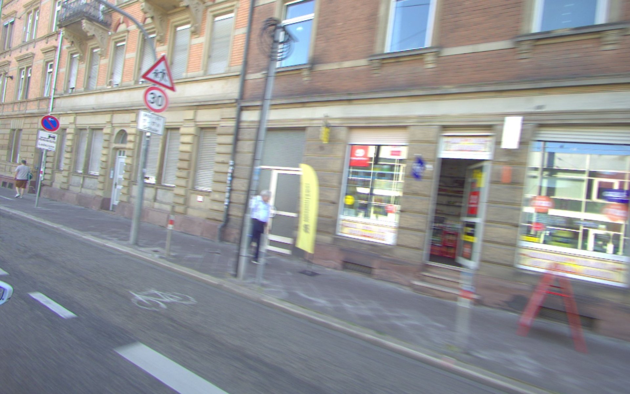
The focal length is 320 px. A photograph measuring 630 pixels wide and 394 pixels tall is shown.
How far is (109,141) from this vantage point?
1339 centimetres

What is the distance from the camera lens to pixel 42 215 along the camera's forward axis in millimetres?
10538

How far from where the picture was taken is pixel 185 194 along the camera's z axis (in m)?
10.7

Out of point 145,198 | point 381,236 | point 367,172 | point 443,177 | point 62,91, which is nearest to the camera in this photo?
point 381,236

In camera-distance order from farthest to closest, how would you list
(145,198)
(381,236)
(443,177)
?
1. (145,198)
2. (443,177)
3. (381,236)

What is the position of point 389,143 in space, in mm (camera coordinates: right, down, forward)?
(1673, -1371, 7424)

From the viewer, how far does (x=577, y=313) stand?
5263 mm

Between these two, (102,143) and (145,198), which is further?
(102,143)

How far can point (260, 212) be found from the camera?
23.7 feet

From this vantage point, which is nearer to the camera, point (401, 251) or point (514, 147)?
point (514, 147)

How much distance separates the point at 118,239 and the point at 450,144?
8252 millimetres

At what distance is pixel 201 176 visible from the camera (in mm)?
10717

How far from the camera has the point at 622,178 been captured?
5411 millimetres

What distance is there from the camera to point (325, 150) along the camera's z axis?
7.99 metres

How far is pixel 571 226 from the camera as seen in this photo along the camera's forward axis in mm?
6616

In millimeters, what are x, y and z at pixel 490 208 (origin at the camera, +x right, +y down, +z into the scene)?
(3271, 46, 6087)

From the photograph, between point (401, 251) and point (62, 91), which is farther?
point (62, 91)

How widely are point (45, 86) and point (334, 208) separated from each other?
19.1 metres

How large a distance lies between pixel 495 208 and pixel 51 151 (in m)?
17.0

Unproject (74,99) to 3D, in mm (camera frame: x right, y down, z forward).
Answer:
(-11510, -4864, 15391)

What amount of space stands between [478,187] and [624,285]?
2.79 metres

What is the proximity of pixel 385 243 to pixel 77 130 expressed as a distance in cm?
1547

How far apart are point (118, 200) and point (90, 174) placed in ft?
9.91
